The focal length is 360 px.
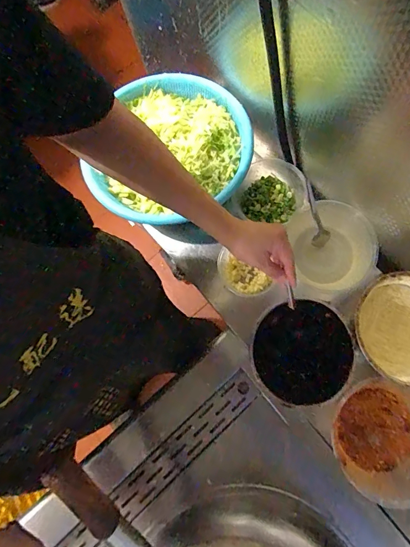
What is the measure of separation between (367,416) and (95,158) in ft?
1.978

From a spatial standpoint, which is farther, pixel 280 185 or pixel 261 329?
pixel 280 185

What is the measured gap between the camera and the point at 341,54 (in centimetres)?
39.1

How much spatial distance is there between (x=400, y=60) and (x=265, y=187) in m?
0.400

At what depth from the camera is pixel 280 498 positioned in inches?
27.96

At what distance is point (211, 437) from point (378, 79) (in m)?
0.685

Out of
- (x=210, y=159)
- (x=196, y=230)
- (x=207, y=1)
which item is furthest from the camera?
(x=196, y=230)

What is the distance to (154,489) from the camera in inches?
29.16

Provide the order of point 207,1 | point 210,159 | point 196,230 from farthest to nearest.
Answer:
point 196,230 → point 210,159 → point 207,1

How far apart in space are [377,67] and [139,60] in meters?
0.942

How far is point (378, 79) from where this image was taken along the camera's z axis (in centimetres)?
37.6

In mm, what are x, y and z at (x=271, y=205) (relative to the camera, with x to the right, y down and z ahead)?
(139, -143, 725)

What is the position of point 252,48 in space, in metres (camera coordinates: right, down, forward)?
(0.076, -0.368, 0.539)

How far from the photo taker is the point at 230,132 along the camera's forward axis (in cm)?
70.7

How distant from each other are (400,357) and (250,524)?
38.0 cm

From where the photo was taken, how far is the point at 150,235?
0.748 meters

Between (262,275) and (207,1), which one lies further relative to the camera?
(262,275)

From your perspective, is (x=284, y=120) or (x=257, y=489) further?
(x=257, y=489)

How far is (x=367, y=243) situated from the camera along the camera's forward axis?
648 millimetres

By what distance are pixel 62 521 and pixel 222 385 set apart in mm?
344

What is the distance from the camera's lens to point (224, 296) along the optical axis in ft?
2.399

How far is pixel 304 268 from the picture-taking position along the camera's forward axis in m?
0.721

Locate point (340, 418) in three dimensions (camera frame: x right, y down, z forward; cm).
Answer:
(23.4, 24.1, 64.2)
